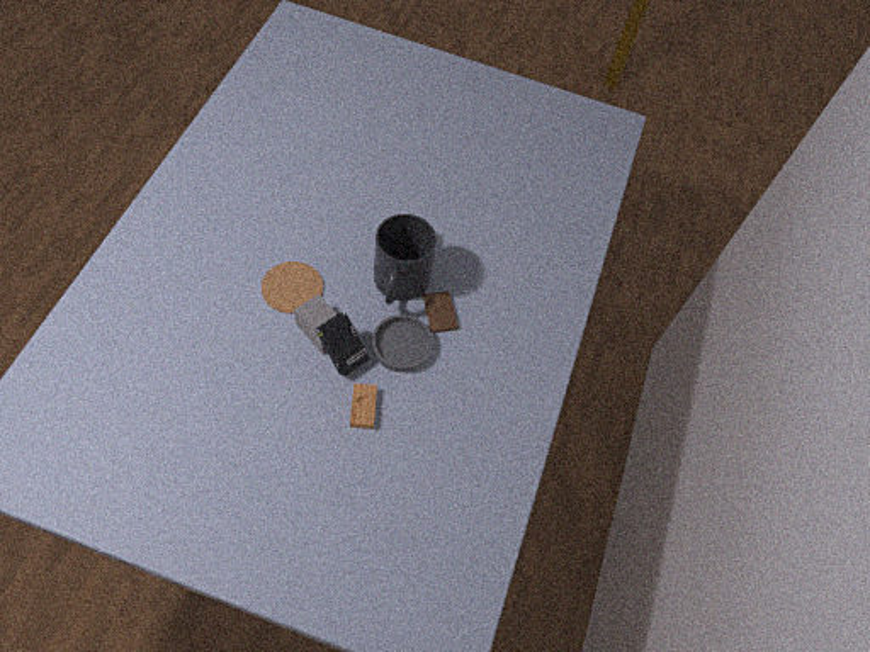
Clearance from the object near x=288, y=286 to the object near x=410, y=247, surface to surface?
7.7 cm
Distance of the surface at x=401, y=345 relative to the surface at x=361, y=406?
11.7 cm
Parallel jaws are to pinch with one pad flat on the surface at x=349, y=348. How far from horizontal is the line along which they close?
45 deg
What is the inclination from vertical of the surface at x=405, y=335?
90 deg
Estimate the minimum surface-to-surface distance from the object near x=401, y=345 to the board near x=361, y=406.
3.4 cm
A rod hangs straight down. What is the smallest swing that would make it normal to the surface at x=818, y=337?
90 deg
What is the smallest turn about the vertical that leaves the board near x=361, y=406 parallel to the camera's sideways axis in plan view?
88 deg
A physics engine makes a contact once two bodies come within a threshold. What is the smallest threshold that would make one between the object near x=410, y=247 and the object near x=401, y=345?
1.6 cm
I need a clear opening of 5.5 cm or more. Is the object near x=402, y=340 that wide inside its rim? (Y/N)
Y
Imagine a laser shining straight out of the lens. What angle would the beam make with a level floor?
59 deg
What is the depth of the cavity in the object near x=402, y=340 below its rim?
1.3 cm
